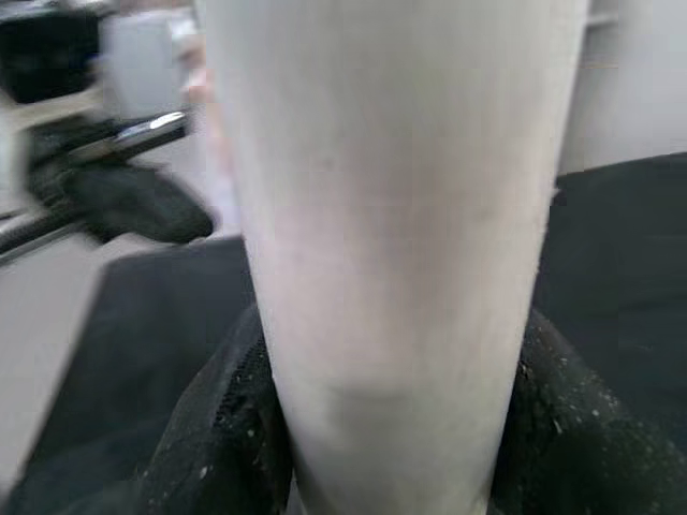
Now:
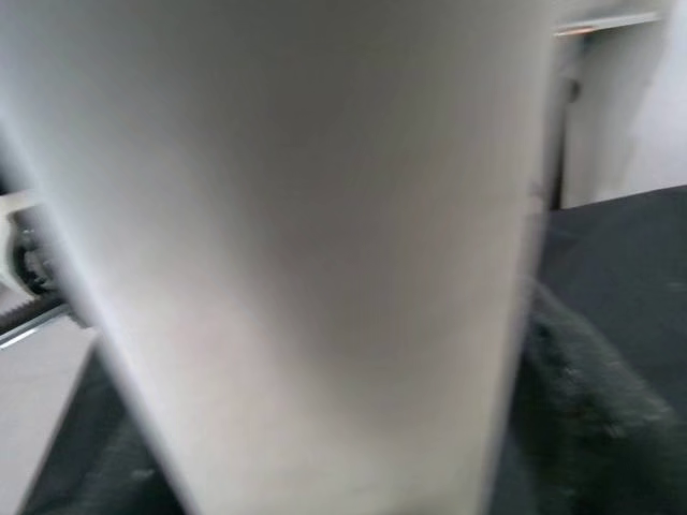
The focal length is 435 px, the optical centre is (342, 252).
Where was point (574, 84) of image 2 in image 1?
hidden
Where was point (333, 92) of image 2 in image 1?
out of view
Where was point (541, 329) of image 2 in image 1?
on the gripper
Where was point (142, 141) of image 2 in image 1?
out of view
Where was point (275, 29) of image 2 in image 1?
out of view
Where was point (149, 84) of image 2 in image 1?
out of view
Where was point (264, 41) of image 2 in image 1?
out of view
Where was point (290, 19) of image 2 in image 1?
out of view
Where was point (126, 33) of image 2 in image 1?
out of view
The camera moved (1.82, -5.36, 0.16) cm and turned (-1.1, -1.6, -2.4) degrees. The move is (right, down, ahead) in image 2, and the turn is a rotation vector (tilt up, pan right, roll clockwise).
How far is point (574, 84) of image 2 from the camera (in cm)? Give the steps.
Match in image 1: hidden, so can't triangulate
Depth ≈ 83.0 cm
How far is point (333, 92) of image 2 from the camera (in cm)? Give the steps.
Match in image 1: out of view, so can't triangulate
Depth ≈ 4.3 cm
